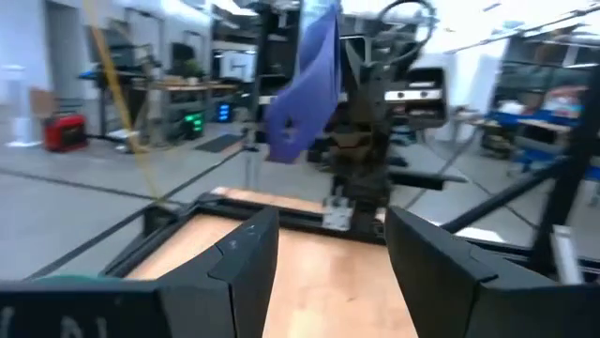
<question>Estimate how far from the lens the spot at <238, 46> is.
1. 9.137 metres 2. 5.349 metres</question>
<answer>2</answer>
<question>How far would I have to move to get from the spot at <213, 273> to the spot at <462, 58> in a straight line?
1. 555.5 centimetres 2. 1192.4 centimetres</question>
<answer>1</answer>
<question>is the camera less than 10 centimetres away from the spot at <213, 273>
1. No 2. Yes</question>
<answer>2</answer>
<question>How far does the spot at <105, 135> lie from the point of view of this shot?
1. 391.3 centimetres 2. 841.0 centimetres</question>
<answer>1</answer>
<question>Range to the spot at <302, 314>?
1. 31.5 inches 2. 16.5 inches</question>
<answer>2</answer>
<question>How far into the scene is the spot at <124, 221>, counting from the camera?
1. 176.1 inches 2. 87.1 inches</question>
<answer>2</answer>
